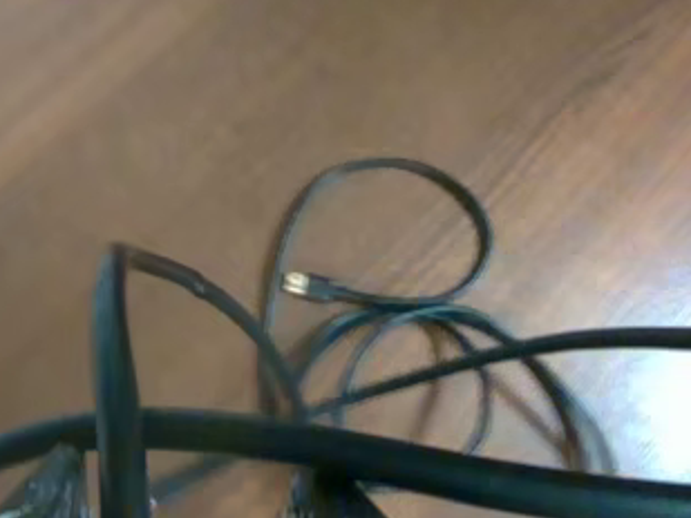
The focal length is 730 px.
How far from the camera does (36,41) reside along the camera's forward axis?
0.54 metres

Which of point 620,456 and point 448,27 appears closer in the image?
point 620,456

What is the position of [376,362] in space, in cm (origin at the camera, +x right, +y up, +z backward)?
(1.8, -6.6, -47.9)

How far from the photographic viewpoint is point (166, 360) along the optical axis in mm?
460

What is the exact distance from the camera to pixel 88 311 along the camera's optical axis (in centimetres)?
46.5

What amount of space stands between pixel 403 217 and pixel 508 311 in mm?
92

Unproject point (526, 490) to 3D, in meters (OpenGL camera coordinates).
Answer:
(0.020, -0.027, -0.091)

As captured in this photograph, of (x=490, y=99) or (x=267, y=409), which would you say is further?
(x=490, y=99)

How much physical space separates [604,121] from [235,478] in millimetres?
370

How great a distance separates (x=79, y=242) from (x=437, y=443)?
268 mm

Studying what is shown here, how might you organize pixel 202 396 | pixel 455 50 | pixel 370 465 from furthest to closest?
pixel 455 50 > pixel 202 396 > pixel 370 465

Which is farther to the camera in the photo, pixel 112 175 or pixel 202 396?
pixel 112 175

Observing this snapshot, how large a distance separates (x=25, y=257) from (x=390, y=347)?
0.25m

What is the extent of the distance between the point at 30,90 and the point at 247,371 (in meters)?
0.28

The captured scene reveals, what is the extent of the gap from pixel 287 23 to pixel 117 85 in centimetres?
14.5

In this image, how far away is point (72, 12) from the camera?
0.56m

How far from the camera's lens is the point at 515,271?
516 millimetres

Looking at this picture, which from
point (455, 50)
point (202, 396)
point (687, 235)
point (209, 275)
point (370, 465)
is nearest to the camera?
point (370, 465)

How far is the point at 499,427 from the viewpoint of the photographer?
47.4 cm

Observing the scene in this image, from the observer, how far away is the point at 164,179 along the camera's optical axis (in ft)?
1.67

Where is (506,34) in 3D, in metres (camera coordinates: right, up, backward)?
(0.123, 0.177, -0.595)

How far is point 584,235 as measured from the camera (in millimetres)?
533

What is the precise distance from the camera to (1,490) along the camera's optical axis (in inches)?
16.25
